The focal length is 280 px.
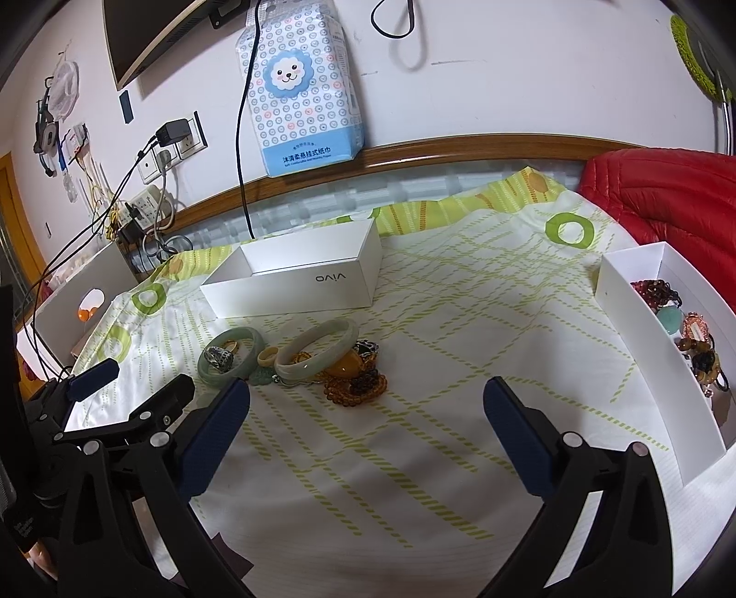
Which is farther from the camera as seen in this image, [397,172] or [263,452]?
[397,172]

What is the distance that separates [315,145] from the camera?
36.2cm

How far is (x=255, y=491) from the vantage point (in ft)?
0.433

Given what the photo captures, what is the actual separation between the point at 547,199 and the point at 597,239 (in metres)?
0.097

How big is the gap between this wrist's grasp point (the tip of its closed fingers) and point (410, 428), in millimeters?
47

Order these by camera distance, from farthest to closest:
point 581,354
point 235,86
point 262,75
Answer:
point 235,86
point 262,75
point 581,354

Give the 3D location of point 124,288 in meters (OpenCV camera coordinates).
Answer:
(-0.504, -0.026, 0.436)

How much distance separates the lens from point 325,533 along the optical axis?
0.108 metres

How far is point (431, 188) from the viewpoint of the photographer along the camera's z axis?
0.442m

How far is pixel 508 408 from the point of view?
0.084m

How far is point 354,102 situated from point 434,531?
0.487 meters

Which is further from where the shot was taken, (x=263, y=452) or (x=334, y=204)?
(x=334, y=204)

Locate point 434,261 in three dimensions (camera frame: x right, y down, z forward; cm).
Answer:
(7.1, -4.1, 28.3)

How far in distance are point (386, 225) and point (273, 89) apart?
0.870 feet

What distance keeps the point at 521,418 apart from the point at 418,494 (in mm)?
77

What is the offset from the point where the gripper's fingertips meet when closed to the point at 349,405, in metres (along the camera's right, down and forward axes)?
(-0.011, 0.030, 0.042)

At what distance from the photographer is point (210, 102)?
0.398 metres

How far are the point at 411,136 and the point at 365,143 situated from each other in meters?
0.075

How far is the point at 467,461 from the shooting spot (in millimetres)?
124

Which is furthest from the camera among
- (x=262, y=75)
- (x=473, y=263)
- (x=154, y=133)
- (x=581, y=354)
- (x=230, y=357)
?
(x=154, y=133)

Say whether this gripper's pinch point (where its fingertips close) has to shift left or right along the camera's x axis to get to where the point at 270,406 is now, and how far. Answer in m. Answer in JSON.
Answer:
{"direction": "left", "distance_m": 0.069}

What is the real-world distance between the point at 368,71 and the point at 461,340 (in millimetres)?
423

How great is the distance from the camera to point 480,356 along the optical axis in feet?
0.583

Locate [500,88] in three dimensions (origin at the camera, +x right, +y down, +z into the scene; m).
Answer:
(0.210, -0.330, 0.311)

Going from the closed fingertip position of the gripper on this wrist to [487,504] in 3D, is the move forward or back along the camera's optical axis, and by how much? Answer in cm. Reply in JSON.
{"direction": "back", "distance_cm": 2.8}

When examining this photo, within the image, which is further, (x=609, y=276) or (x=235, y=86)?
(x=235, y=86)

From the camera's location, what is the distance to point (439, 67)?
316 millimetres
